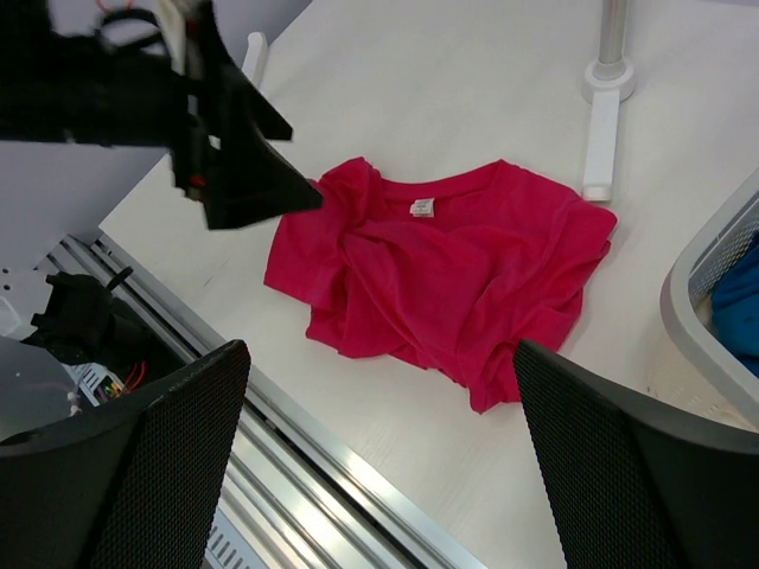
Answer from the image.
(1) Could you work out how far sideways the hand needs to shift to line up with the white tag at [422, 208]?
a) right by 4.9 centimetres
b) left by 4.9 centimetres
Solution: a) right by 4.9 centimetres
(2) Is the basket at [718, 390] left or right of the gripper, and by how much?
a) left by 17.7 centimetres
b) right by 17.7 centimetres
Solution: b) right by 17.7 centimetres
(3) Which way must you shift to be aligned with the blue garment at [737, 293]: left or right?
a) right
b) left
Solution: a) right
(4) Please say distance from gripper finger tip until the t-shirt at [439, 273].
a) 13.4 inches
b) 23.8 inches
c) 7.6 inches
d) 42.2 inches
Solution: a) 13.4 inches
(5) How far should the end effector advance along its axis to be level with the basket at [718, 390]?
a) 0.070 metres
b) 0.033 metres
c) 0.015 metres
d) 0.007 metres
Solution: b) 0.033 metres
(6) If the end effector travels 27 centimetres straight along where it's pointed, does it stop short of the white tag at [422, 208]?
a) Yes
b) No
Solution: a) Yes
